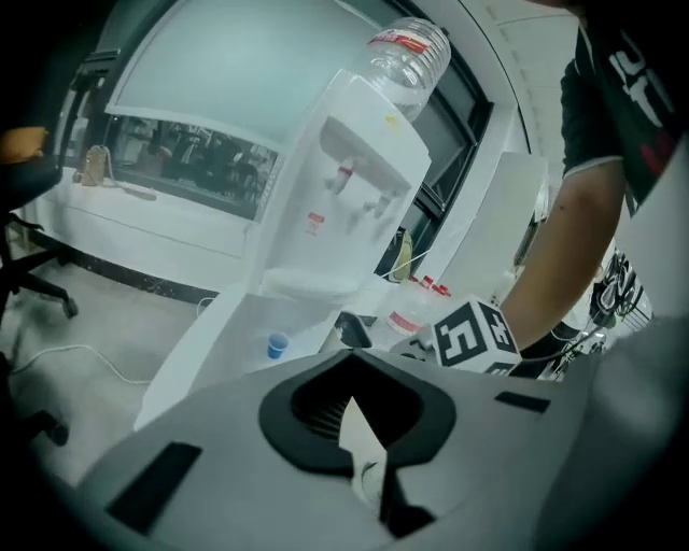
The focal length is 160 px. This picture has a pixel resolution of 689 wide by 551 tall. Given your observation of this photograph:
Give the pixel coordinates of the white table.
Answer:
(205,365)

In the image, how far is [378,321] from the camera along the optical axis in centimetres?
109.0

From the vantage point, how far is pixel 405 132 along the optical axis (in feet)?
0.862

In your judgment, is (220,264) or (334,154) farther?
(220,264)

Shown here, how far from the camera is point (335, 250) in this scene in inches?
14.57

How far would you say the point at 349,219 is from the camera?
1.129 ft

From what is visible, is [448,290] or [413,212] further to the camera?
[413,212]

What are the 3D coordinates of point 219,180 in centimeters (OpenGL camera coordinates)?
(-64.5, 48.6, -64.3)

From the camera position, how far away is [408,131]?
10.37 inches

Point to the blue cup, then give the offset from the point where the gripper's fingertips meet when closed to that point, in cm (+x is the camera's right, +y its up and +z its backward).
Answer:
(279,345), offset (-23.4, -19.4, -40.4)

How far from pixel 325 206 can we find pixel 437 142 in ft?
4.901

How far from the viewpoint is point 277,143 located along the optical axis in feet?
2.253

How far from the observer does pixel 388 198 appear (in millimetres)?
342

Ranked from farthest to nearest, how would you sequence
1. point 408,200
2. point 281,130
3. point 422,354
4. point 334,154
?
point 281,130 > point 408,200 > point 334,154 > point 422,354

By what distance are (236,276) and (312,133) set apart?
590 mm

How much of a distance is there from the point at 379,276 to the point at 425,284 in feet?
0.947

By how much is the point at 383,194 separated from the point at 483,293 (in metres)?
1.138

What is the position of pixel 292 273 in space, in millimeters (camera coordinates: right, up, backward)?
(-109, 1, -330)

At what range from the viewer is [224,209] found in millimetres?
667
